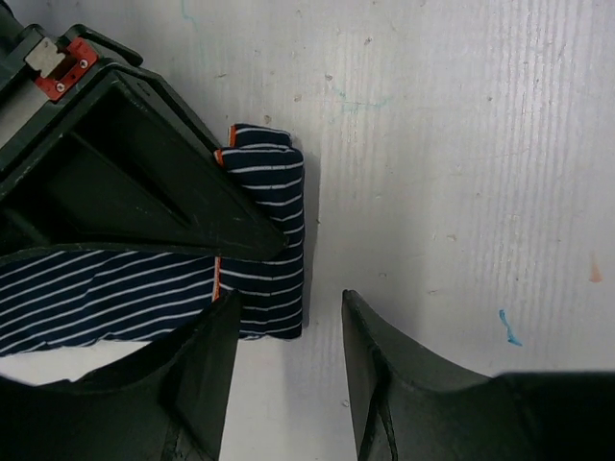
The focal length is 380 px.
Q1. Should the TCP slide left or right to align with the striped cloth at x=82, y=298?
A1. Left

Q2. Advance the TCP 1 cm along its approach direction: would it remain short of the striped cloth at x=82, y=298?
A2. Yes

